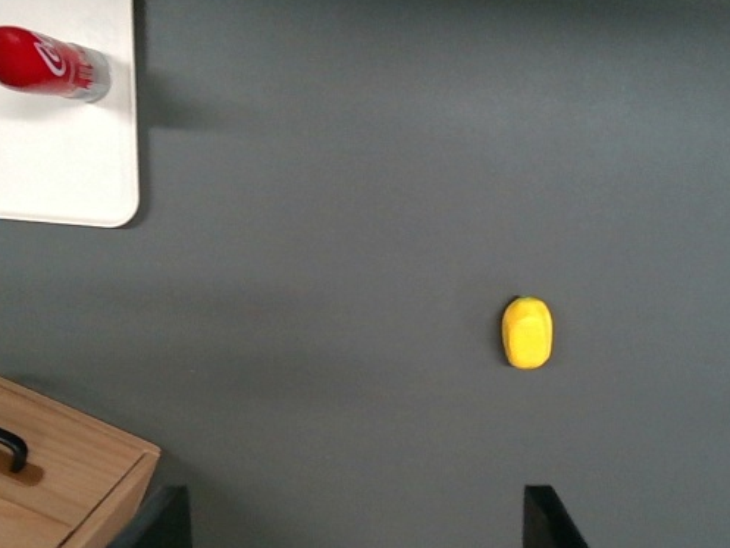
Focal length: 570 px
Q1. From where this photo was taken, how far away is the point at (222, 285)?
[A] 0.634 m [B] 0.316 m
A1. [A] 0.634 m

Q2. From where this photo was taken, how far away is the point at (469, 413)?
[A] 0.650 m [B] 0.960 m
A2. [A] 0.650 m

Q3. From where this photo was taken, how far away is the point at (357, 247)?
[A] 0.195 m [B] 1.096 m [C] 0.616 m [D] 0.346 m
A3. [C] 0.616 m

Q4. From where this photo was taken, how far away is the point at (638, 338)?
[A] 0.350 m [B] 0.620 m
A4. [B] 0.620 m

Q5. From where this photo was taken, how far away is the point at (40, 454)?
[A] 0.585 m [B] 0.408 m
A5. [A] 0.585 m

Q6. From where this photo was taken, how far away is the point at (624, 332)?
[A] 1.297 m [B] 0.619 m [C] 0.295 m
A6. [B] 0.619 m

